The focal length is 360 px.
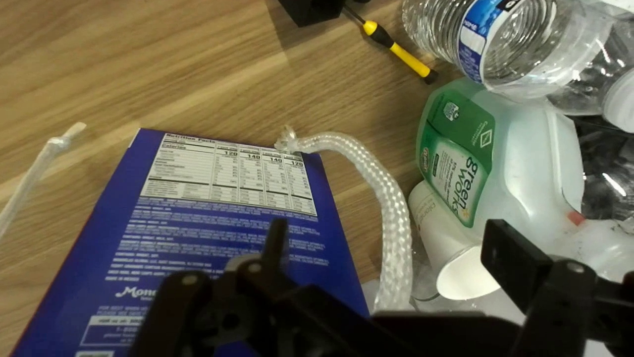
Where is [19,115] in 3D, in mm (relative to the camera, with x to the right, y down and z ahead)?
(-237, -51, 288)

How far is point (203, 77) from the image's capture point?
300mm

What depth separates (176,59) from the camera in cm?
28.7

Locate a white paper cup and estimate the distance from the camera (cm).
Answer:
[455, 248], 32.3 cm

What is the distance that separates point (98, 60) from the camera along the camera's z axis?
0.28 meters

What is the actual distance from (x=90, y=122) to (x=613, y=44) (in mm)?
351

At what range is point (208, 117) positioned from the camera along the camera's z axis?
320mm

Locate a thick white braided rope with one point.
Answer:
[394,232]

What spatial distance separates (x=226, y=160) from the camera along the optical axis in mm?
295

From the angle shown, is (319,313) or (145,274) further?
(145,274)

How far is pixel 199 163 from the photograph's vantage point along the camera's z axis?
281 mm

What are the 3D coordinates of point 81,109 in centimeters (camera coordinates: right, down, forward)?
(-19.2, -5.7, 29.4)

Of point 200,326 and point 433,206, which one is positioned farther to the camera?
point 433,206

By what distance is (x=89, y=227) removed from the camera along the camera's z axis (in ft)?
0.65

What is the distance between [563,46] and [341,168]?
22.9 centimetres

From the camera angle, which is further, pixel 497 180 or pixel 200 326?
pixel 497 180

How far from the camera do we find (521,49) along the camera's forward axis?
191mm

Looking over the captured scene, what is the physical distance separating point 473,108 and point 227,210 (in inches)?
8.01

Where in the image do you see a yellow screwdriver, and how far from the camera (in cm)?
(401, 52), 31.3 cm

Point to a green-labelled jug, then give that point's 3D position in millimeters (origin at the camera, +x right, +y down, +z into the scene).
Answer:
(509,158), at (134, -15, 255)

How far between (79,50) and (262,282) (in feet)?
0.86
